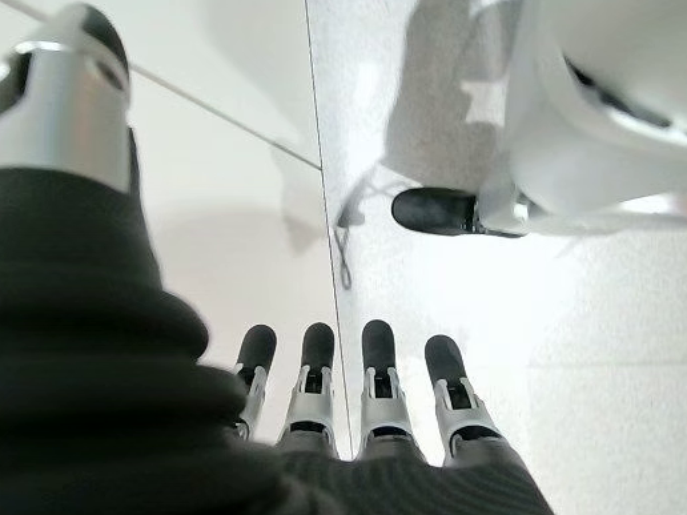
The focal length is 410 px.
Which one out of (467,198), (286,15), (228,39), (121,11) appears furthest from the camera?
(467,198)

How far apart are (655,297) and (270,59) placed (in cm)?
54.6

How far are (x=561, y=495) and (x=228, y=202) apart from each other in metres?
0.606

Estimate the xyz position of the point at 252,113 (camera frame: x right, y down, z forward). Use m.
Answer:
(-0.067, -0.106, 0.307)

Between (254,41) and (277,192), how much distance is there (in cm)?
11.5

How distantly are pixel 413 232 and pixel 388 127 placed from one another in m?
0.147

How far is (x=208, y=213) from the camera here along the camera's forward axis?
9.14 inches

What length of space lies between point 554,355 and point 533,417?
0.088 metres

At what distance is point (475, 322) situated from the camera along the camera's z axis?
22.80 inches

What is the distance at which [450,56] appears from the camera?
1.829 ft

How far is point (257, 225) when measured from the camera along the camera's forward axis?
11.89 inches

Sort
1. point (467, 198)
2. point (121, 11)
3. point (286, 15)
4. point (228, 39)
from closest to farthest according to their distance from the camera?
point (121, 11), point (228, 39), point (286, 15), point (467, 198)

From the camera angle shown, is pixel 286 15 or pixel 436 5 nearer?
pixel 286 15

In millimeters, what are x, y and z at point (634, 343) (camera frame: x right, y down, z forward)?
(374, 112, 562)

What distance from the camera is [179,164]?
207 millimetres

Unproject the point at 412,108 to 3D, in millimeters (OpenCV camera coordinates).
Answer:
(92, -200, 565)

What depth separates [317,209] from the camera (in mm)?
483

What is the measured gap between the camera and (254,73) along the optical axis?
0.318m

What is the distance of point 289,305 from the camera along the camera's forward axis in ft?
1.180

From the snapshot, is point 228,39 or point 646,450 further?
point 646,450

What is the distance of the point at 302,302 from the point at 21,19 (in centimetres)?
30.3

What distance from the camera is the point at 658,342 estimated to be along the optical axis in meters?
0.559

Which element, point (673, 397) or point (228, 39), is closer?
point (228, 39)
